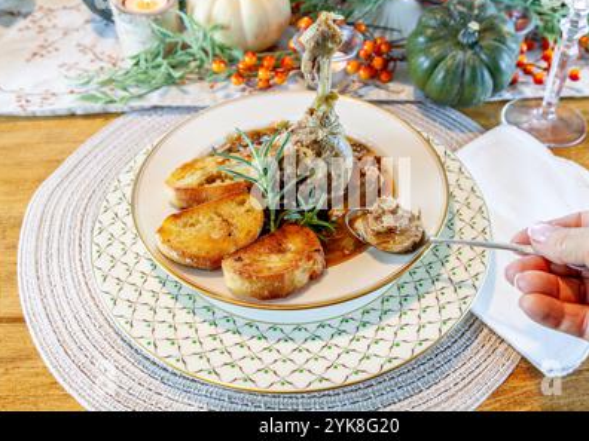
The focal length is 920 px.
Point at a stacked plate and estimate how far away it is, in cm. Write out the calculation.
Location: (313, 318)
Edge pixels: (95, 273), (488, 259)
Span in the image = √((488 − 95)² + (273 − 259)²) = 393 px
Actual span ≈ 27.0 cm
Distance = focal length × actual span / span in the image = 920 × 27.0 / 393 = 63.2 cm
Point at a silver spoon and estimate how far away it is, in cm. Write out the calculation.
Location: (457, 241)
Edge pixels: (344, 220), (588, 270)
Span in the image = √((588 − 344)² + (270 − 220)²) = 249 px
Actual span ≈ 17.1 cm
Distance = focal length × actual span / span in the image = 920 × 17.1 / 249 = 63.2 cm
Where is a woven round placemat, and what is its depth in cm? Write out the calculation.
Location: (152, 380)
Edge pixels: (18, 260), (513, 367)
Span in the image = √((513 − 18)² + (367 − 260)²) = 506 px
Actual span ≈ 35.3 cm
Distance = focal length × actual span / span in the image = 920 × 35.3 / 506 = 64.2 cm
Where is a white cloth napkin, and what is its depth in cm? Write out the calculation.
Location: (524, 205)
Edge pixels: (521, 131), (545, 374)
Span in the image = √((545 − 521)² + (374 − 131)²) = 244 px
Actual span ≈ 19.6 cm
Distance = focal length × actual span / span in the image = 920 × 19.6 / 244 = 73.9 cm
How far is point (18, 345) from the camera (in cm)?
64.4
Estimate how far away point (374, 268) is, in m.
0.638
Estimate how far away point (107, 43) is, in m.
0.937
